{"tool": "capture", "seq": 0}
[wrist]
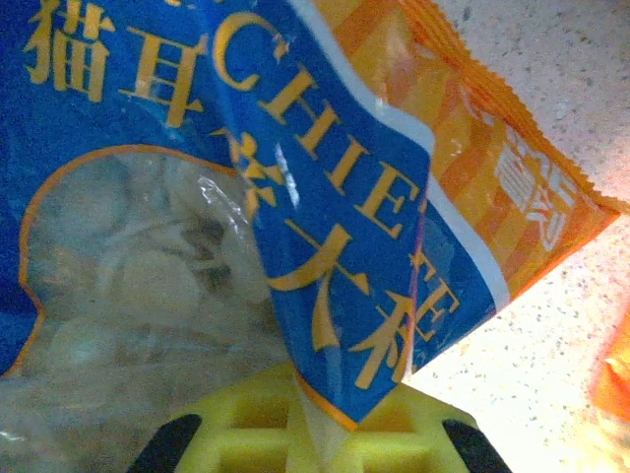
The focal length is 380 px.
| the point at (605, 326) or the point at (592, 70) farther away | The point at (605, 326) |
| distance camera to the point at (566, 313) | 19.4 cm |
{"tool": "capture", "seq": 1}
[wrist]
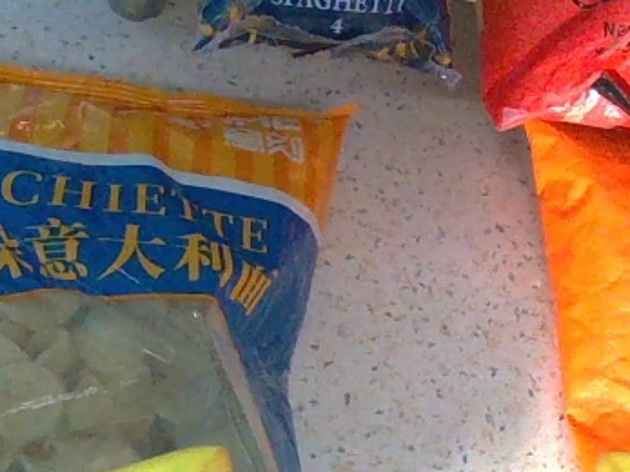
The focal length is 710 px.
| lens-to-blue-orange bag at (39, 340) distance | 19.9 cm |
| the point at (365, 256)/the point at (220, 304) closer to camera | The point at (220, 304) |
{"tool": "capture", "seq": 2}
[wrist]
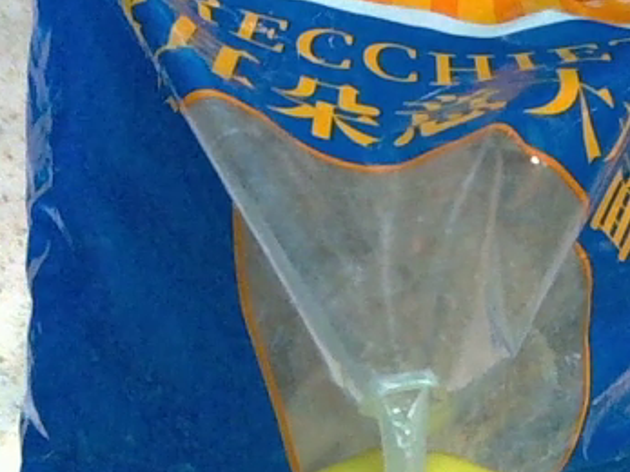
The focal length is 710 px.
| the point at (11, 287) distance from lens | 32.5 cm |
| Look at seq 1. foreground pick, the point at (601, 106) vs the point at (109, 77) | The point at (601, 106) |
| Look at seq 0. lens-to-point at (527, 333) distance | 18.9 cm |
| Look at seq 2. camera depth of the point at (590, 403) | 11.3 cm |
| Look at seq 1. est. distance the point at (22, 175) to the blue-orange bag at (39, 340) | 4.4 cm |
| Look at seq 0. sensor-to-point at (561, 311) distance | 19.3 cm |
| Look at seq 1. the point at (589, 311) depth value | 25.9 cm |
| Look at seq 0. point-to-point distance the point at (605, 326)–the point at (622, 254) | 3.9 cm |
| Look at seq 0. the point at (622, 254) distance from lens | 19.8 cm |
